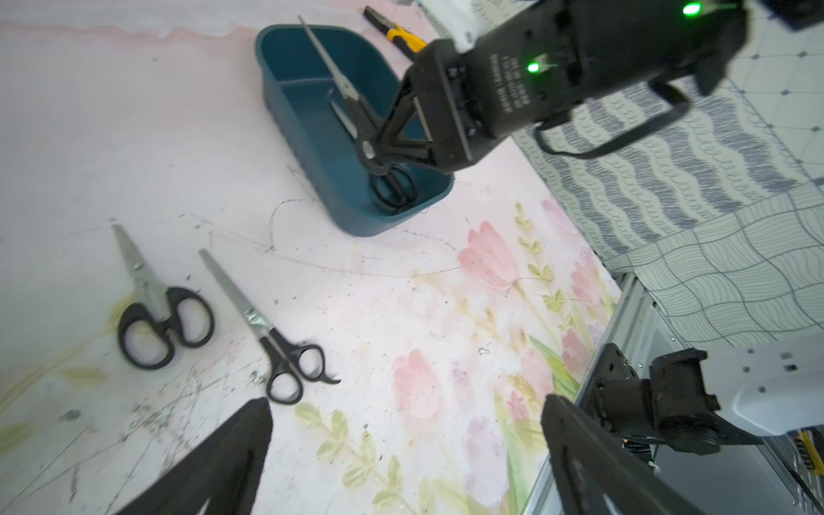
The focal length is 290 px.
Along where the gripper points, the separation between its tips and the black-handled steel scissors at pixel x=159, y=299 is 12.9cm.
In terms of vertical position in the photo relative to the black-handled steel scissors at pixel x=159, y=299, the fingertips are further down.
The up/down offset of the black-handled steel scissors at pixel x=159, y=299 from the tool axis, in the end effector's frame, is 5.0cm down.
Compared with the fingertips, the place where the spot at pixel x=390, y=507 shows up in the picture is lower.
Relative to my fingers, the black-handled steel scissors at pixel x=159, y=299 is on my left.
